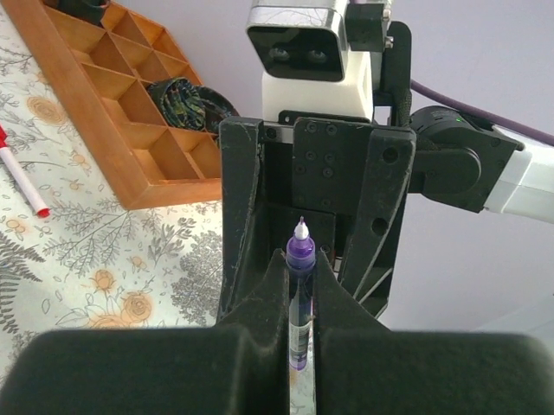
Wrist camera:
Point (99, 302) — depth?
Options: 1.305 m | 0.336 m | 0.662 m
0.336 m
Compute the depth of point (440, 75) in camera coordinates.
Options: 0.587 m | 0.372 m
0.587 m
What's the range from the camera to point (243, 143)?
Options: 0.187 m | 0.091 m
0.187 m
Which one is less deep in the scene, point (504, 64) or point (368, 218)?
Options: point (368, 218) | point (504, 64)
point (368, 218)
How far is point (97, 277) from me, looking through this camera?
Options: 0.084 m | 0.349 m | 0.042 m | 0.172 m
0.349 m
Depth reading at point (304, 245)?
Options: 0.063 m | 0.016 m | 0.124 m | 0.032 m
0.124 m
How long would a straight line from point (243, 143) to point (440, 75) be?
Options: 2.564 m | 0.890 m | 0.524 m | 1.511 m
0.524 m
